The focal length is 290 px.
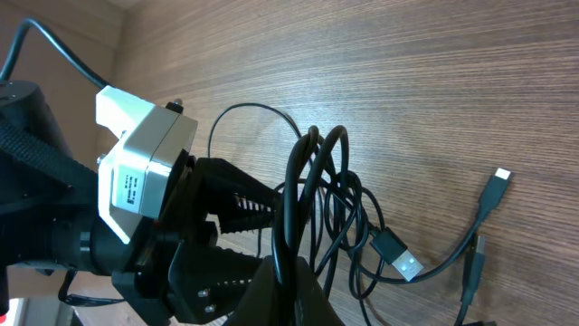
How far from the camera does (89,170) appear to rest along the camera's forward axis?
0.570 ft

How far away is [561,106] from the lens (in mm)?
200

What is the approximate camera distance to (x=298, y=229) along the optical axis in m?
0.084

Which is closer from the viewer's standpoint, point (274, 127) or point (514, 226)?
point (514, 226)

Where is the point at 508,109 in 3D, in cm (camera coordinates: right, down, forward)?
(16.7, -4.0, 21.9)

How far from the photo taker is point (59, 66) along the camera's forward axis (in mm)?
712

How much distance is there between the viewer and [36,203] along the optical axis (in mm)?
178

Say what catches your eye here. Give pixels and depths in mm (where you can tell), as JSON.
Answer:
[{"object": "USB plug", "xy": [408, 263], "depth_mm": 231}, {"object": "cords", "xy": [346, 185]}]

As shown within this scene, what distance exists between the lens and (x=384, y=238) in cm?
24.1

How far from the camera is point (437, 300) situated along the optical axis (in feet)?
0.753

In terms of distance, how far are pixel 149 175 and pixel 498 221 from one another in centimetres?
23.4

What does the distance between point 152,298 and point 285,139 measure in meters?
0.234

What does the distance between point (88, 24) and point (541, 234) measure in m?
0.964

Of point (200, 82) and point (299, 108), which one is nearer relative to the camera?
point (299, 108)

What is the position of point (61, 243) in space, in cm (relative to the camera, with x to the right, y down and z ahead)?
(-13.9, 5.0, 17.9)

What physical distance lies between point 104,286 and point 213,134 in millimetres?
452

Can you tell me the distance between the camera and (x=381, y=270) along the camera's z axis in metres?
0.258

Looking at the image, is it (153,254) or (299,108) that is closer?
(153,254)
